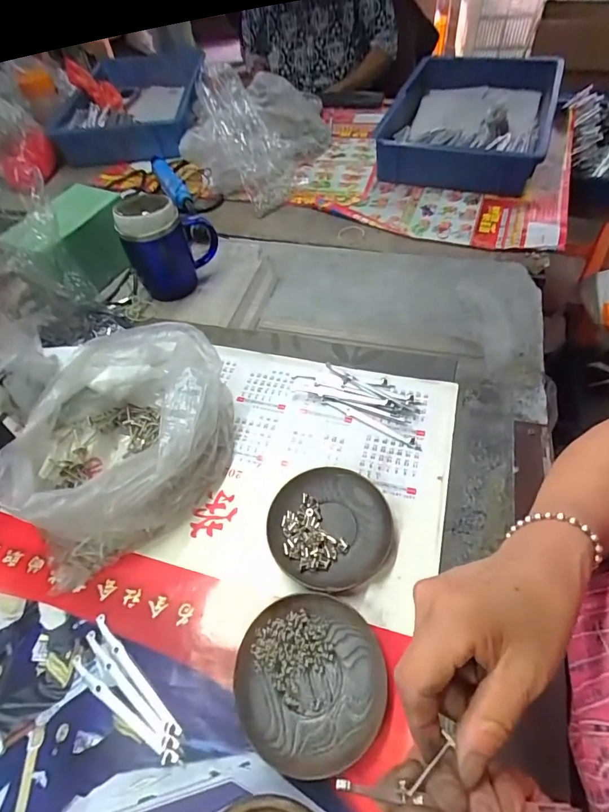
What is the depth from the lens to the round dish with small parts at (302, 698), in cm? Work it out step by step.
Opposite edges: (308, 592), (308, 780)
True size across the view ≈ 14.9 cm
Size in the image = 780 - 592 = 188 px
Focal length ≈ 420 px
Depth = focal length × true size / size in the image = 420 × 14.9 / 188 = 33.3 cm
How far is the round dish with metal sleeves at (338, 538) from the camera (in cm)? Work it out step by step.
Opposite edges: (266, 530), (395, 530)
True size across the view ≈ 12.4 cm
Size in the image = 395 - 266 = 129 px
Depth = focal length × true size / size in the image = 420 × 12.4 / 129 = 40.4 cm
